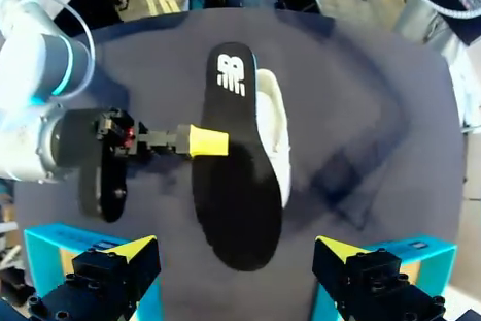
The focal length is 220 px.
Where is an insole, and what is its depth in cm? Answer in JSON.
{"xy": [238, 169], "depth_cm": 21.2}
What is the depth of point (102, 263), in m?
0.064
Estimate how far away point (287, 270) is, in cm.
45.8
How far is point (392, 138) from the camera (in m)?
0.475
